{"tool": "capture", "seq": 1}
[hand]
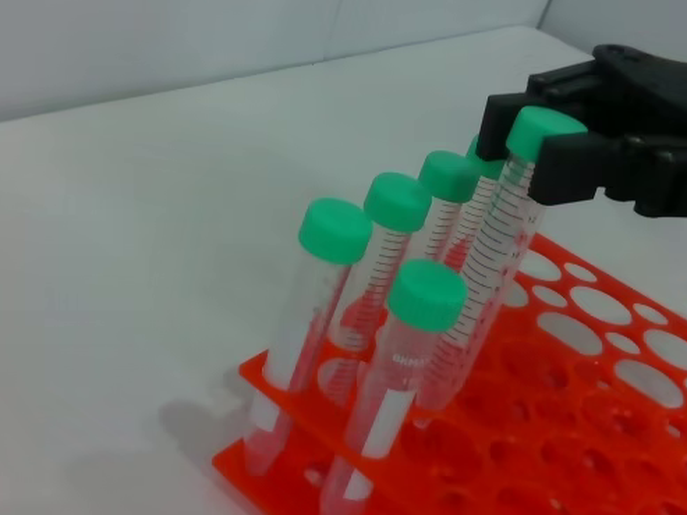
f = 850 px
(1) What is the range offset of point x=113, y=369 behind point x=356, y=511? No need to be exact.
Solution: 57 millimeters.
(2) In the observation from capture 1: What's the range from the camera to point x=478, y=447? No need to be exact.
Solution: 279 millimeters.
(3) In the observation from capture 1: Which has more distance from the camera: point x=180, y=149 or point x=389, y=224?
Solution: Point x=180, y=149.
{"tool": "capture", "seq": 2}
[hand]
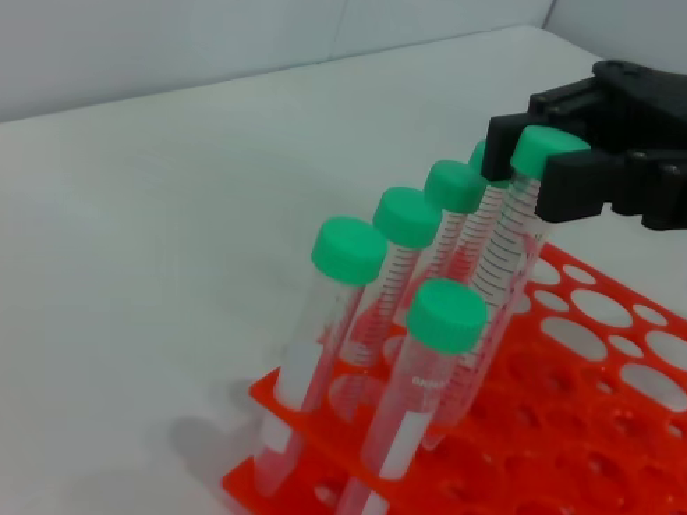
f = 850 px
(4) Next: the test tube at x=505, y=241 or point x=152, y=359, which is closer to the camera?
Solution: The test tube at x=505, y=241.
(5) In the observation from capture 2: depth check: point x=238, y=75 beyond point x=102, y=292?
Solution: Yep.
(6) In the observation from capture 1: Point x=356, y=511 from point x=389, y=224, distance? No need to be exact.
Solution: 91 millimeters.
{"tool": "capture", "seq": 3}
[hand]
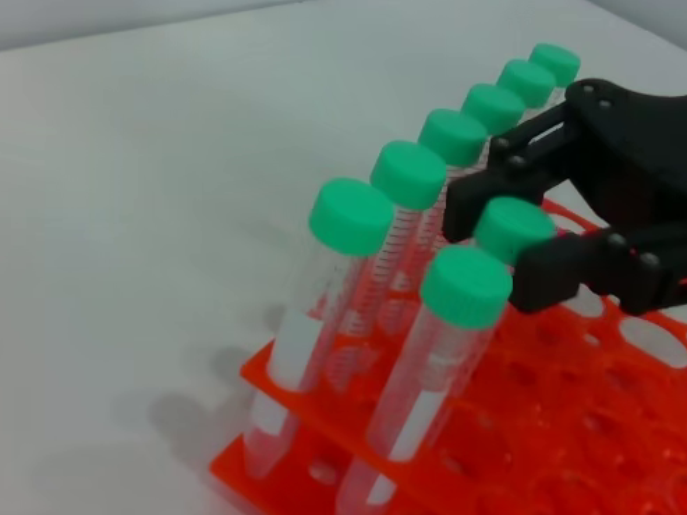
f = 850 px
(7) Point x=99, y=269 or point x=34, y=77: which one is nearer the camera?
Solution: Point x=99, y=269.
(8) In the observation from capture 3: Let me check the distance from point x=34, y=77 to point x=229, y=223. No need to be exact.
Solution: 140 millimeters.
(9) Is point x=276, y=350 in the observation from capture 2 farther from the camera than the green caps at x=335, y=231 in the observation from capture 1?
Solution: Yep.
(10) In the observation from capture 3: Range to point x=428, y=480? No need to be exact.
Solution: 237 millimeters.
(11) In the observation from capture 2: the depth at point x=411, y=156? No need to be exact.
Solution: 578 millimeters.
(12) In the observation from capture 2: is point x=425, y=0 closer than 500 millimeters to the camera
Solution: Nope.
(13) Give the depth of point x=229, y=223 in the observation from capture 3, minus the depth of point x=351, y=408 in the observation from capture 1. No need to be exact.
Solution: 126 millimeters.
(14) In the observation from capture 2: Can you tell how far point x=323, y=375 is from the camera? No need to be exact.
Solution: 260 millimeters.
